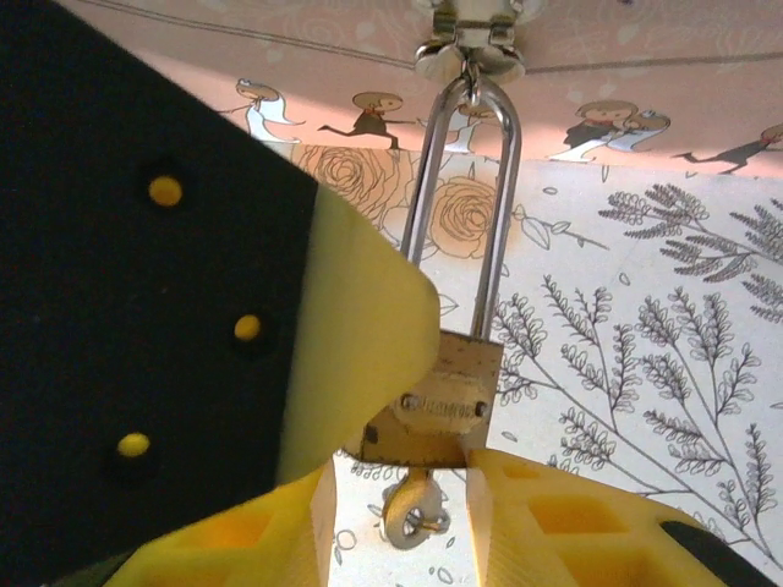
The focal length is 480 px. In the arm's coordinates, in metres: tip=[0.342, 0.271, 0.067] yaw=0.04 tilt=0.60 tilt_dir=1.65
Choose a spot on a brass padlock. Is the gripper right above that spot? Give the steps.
Brass padlock: pixel (436, 400)
Going straight down, the gripper lands at: (401, 475)
Error right in the image ~ 0.007 m
Error up in the image ~ 0.015 m
Image right, in the arm's axes = (cos(yaw), sin(yaw)) = (cos(0.04), sin(0.04)) = (0.999, 0.040)
Image up, in the arm's axes = (-sin(yaw), cos(yaw)) = (-0.040, 0.999)
Move = error right * image right + error up * image up = 0.007 * (0.999, 0.040) + 0.015 * (-0.040, 0.999) = (0.006, 0.015) m
Target = tip + move = (0.342, 0.271) + (0.006, 0.015) = (0.348, 0.286) m
Length of the move = sqrt(0.006**2 + 0.015**2) = 0.016 m
Lined up (within 0.02 m)? 0.016 < 0.02, so yes
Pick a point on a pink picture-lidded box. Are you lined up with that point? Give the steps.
Pink picture-lidded box: pixel (636, 124)
Going straight down, the gripper lands at: (401, 475)
Error right in the image ~ 0.063 m
Error up in the image ~ 0.084 m
Image right, in the arm's axes = (cos(yaw), sin(yaw)) = (cos(0.04), sin(0.04)) = (0.999, 0.040)
Image up, in the arm's axes = (-sin(yaw), cos(yaw)) = (-0.040, 0.999)
Move = error right * image right + error up * image up = 0.063 * (0.999, 0.040) + 0.084 * (-0.040, 0.999) = (0.060, 0.086) m
Target = tip + move = (0.342, 0.271) + (0.060, 0.086) = (0.402, 0.357) m
Length of the move = sqrt(0.060**2 + 0.086**2) = 0.105 m
Lined up (within 0.02 m)? 0.105 >= 0.02, so no
